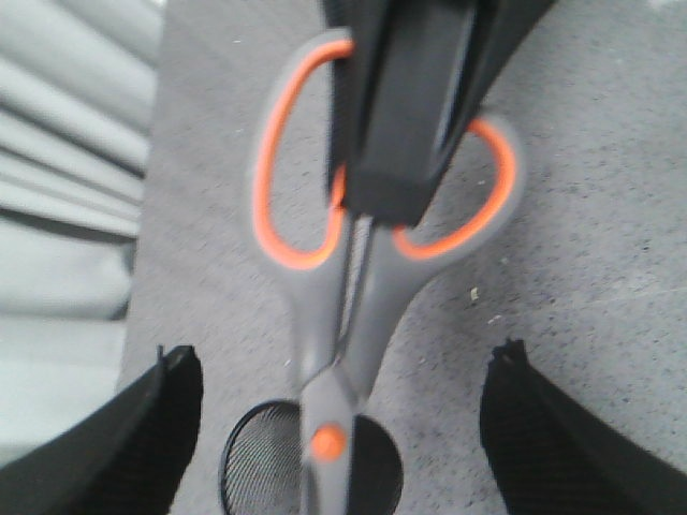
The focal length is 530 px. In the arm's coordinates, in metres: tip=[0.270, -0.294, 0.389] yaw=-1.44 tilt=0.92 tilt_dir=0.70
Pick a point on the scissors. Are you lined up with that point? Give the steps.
Scissors: at (337, 351)
Where the gripper would land if it went straight down: (589, 432)
Offset right in the image ≈ -0.021 m
Offset up in the image ≈ 0.014 m
Image right, in the arm's axes = (cos(yaw), sin(yaw)) = (cos(-1.44), sin(-1.44)) = (0.130, -0.991)
Image up, in the arm's axes = (-sin(yaw), cos(yaw)) = (0.991, 0.130)
Move = offset right · image right + offset up · image up = -0.021 · (0.130, -0.991) + 0.014 · (0.991, 0.130) = (0.011, 0.023) m
New position = tip + move = (0.270, -0.294) + (0.011, 0.023) = (0.281, -0.271) m
Length of the move = √(0.011² + 0.023²) = 0.025 m
Lined up (within 0.02 m)? 0.025 ≥ 0.02, so no
